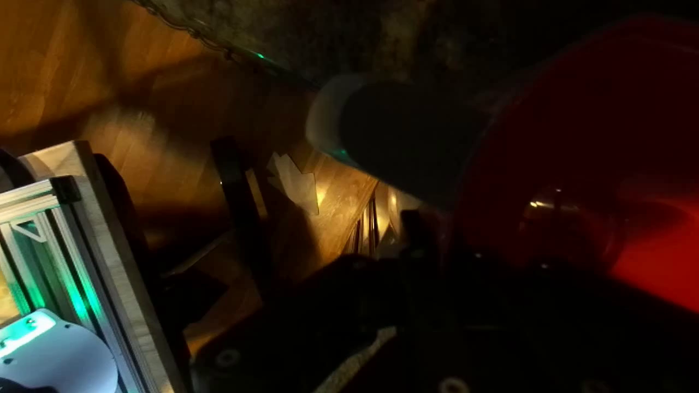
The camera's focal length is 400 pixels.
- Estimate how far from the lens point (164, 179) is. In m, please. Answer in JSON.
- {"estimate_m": 1.37}
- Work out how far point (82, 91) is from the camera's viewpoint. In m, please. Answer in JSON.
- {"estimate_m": 1.33}
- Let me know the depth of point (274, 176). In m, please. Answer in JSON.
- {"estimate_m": 1.37}
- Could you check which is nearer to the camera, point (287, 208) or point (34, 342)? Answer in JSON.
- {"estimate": "point (34, 342)"}
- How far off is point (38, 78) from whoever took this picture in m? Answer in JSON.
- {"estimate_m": 1.32}
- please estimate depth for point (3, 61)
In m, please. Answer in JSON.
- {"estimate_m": 1.31}
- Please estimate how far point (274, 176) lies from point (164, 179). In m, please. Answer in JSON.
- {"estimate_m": 0.38}
